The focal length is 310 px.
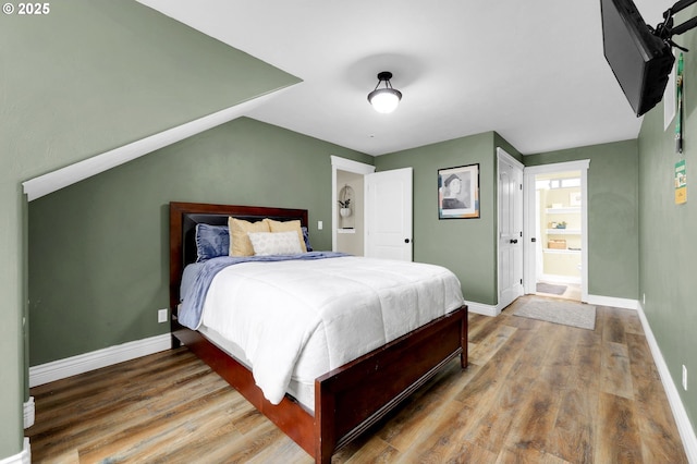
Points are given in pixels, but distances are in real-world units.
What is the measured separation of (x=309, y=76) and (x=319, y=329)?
6.78ft

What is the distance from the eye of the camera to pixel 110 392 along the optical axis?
210cm

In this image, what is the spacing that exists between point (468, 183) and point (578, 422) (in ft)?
9.56

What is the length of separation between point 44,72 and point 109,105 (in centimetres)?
26

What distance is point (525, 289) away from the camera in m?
5.17

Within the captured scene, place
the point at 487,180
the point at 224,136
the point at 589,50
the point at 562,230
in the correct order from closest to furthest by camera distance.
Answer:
the point at 589,50
the point at 224,136
the point at 487,180
the point at 562,230

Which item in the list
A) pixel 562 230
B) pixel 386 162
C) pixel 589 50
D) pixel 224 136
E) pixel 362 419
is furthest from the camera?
pixel 562 230

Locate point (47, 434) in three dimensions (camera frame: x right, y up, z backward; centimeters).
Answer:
(-167, -112, -169)

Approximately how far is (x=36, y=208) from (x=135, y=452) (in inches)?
73.0

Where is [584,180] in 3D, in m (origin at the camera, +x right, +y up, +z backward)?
(3.54, 0.78, -4.59)

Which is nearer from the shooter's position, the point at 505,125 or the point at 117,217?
the point at 117,217

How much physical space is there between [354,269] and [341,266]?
0.20 m

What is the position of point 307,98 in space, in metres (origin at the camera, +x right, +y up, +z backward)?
(-0.40, 1.29, -2.96)

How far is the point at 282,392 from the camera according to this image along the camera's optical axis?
55.5 inches

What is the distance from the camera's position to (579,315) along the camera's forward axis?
12.9 ft

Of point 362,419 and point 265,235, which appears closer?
point 362,419

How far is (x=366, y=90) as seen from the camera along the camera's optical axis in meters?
2.78

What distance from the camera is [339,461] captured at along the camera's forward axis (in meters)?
1.50

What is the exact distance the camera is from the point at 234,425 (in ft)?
5.77

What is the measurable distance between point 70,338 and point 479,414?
9.82 feet

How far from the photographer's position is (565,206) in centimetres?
669

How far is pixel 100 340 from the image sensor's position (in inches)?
97.8
